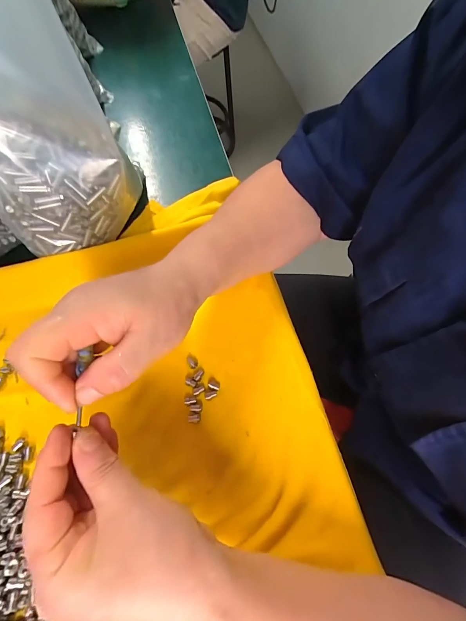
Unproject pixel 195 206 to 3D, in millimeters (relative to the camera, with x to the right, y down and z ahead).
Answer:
(-41, -117, 345)

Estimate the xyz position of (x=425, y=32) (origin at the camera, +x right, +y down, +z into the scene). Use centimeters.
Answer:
(11.3, -16.3, 17.7)

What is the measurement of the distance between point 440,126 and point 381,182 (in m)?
0.050

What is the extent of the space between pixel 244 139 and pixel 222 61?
0.346m

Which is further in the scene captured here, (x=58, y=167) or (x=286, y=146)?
(x=286, y=146)

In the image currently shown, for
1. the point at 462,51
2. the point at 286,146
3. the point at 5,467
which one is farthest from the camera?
the point at 286,146

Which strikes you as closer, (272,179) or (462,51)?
(462,51)

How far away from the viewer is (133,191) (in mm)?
319

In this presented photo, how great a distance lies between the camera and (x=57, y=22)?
16.9cm

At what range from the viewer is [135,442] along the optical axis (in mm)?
244

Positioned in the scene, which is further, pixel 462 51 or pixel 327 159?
pixel 327 159

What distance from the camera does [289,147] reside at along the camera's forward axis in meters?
0.291

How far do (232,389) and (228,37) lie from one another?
1.140 metres

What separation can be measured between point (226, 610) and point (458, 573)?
15.33 inches

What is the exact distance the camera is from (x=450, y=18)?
16.6cm

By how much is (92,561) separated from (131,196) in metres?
0.295

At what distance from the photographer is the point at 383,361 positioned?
0.271 m

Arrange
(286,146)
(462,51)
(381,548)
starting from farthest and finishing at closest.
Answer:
(381,548), (286,146), (462,51)

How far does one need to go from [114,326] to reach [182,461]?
0.135 metres

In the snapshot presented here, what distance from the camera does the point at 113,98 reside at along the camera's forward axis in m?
0.424

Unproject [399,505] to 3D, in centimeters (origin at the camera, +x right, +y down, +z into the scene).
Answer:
(21.7, 25.4, 39.5)

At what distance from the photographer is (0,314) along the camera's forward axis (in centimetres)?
28.7

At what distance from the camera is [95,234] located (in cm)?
28.6
